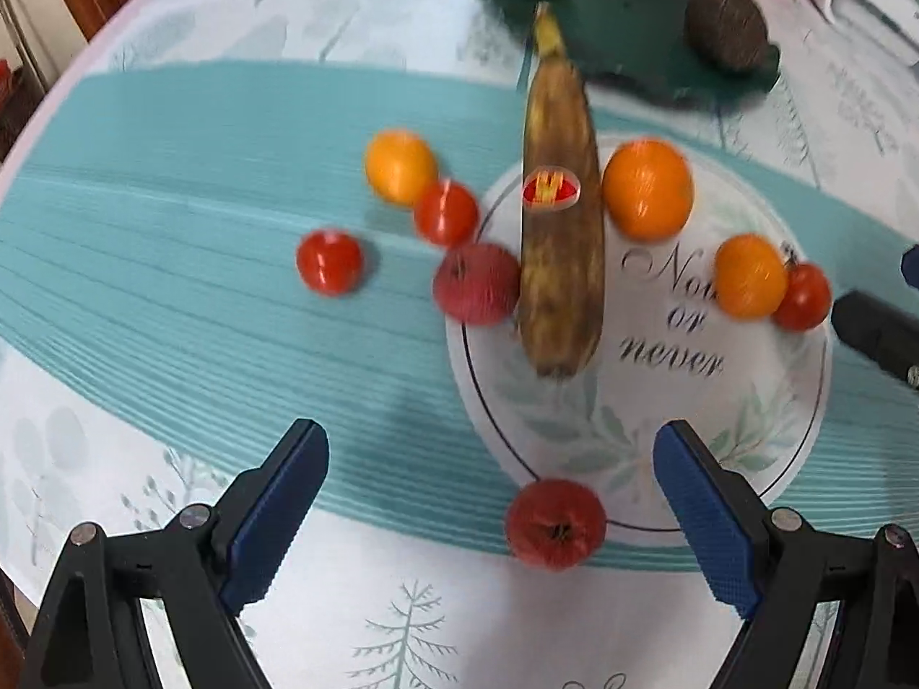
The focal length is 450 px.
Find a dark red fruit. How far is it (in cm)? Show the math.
Position in the image: (478, 277)
Endpoints: (433, 284), (519, 284)
Apparent span = 519 − 433 = 86 px
True span ≈ 3.2 cm
Depth = focal length × true span / apparent span = 450 × 3.2 / 86 = 16.7 cm
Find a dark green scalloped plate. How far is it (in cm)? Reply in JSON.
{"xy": [622, 3], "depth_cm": 27.3}
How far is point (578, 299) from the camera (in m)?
0.145
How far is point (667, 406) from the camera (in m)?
0.176
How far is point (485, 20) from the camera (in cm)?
25.8
